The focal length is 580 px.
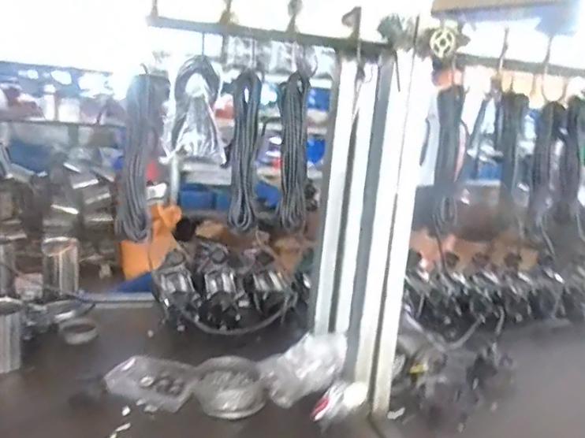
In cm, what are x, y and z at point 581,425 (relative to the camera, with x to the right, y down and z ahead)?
(61.3, 43.9, 123.2)

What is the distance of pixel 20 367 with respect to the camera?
1.262 m

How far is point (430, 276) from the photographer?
174.6 cm

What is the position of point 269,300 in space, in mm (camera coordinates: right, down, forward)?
(-62, 217, 1545)

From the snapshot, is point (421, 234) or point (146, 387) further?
point (421, 234)

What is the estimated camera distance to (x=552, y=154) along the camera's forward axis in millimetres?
1541

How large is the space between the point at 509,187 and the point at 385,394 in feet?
2.393

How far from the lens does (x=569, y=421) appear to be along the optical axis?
1.244 metres

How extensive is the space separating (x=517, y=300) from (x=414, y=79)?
1029 mm

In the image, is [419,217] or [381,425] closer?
[381,425]

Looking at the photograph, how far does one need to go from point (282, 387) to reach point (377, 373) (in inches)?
7.70

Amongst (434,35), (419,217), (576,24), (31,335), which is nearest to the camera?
(434,35)

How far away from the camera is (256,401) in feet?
3.807

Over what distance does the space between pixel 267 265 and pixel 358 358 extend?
57.8 cm

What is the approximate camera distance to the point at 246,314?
1556mm

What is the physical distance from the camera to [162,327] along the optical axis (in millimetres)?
1437

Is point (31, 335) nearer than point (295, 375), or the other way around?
point (295, 375)

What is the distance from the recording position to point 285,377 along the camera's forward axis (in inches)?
46.67

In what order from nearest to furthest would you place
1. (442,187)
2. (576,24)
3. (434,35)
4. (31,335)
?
(434,35)
(576,24)
(31,335)
(442,187)

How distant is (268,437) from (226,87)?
723 millimetres

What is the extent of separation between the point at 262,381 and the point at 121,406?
27.9 cm

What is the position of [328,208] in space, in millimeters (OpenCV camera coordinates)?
(82, -24, 1331)

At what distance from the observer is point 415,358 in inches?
51.06
